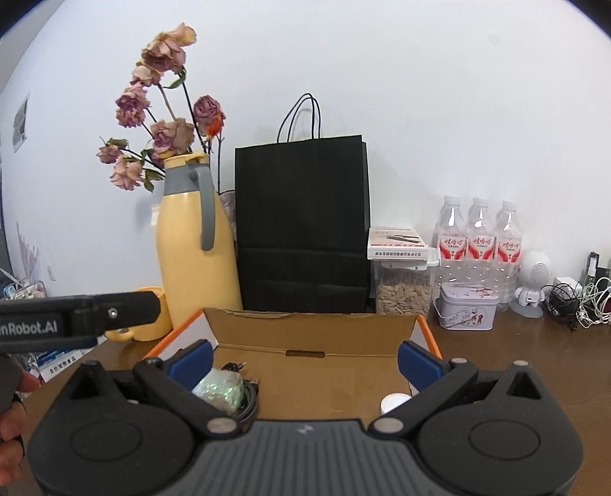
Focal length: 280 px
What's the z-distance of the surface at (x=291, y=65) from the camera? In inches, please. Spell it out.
Twenty inches

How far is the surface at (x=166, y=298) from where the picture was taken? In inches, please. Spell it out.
Nineteen inches

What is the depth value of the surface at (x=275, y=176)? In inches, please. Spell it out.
Twenty inches

